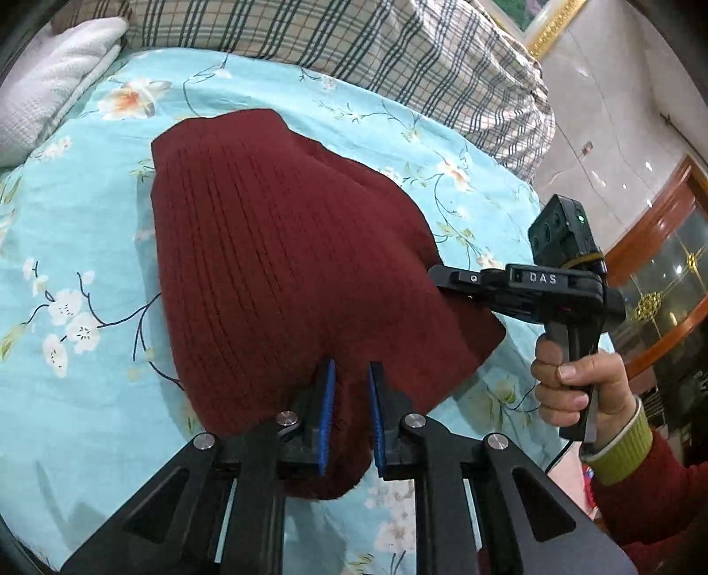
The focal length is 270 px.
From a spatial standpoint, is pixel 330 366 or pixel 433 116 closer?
pixel 330 366

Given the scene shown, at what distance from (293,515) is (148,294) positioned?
0.482ft

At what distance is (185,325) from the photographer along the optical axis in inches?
4.08

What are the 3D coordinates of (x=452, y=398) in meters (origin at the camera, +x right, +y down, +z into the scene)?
(0.084, 0.082, 0.198)

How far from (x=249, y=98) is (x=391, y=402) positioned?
383 mm

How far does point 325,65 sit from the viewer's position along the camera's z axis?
1.222 ft

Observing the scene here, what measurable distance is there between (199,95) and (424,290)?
1.158ft

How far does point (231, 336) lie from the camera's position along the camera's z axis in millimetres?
108

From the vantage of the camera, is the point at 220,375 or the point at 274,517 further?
the point at 220,375

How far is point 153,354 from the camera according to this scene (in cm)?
11.5

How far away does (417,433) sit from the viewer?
0.07m

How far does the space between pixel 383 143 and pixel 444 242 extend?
0.21 m

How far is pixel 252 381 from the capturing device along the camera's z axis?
0.11 meters

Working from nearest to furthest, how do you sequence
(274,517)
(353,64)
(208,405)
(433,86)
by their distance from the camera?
(274,517) → (208,405) → (353,64) → (433,86)

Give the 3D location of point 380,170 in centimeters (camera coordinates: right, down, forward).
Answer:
(4.8, -19.2, 38.1)

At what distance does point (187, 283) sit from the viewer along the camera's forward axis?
0.11 meters

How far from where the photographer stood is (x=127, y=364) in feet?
0.34
